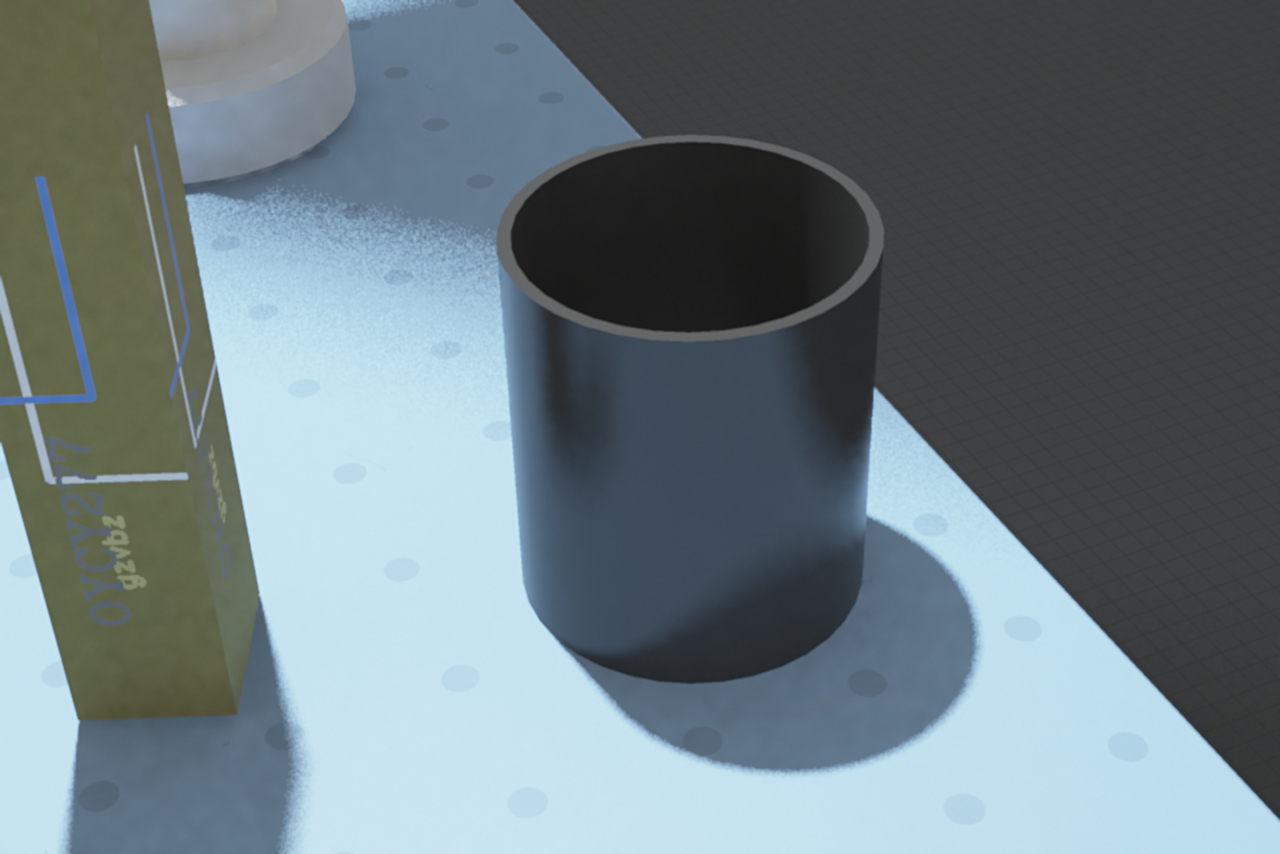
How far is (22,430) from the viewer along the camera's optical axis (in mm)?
391

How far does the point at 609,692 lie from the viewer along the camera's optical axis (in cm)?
44.5

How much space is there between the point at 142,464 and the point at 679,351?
0.361ft

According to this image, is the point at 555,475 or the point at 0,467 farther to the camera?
the point at 0,467

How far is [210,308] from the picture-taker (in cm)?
57.1

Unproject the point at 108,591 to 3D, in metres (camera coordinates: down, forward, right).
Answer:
(0.035, 0.417, -0.112)

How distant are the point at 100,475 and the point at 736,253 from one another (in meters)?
0.157

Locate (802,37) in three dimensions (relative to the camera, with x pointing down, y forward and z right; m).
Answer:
(-0.486, 2.467, 0.203)

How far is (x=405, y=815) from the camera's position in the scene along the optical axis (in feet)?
1.368

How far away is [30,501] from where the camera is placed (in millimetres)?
402

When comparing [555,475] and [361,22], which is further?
[361,22]

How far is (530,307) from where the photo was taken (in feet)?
1.325

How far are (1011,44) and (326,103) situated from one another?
1.923 meters

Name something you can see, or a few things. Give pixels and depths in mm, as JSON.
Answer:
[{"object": "mug", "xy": [697, 437], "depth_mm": 403}]

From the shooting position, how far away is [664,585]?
42.9cm

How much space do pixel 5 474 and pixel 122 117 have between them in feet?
0.607

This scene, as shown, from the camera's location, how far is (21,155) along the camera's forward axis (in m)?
0.353

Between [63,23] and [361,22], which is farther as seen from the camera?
[361,22]
